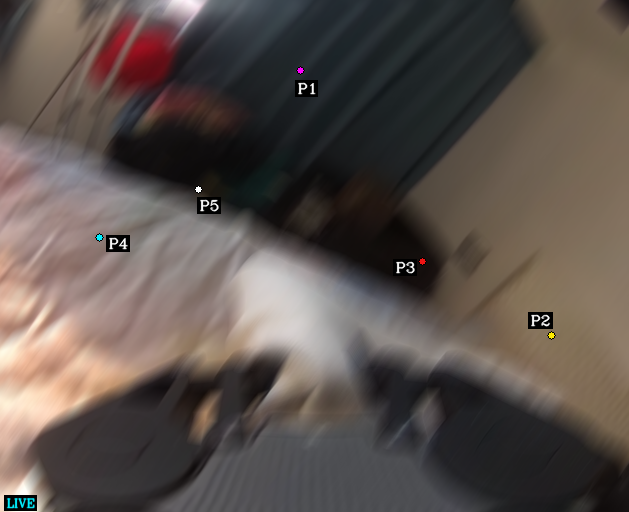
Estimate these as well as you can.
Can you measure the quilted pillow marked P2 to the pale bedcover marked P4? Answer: That's roughly 134.1 centimetres.
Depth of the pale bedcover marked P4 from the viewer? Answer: The camera is 31.8 centimetres from the pale bedcover marked P4.
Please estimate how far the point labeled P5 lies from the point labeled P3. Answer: Close to 111.6 centimetres.
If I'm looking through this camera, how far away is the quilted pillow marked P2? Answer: The camera is 84.2 centimetres from the quilted pillow marked P2.
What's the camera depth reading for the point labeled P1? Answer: I'd say 116.4 centimetres.
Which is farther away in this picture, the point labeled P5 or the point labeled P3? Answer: The point labeled P3 is deeper.
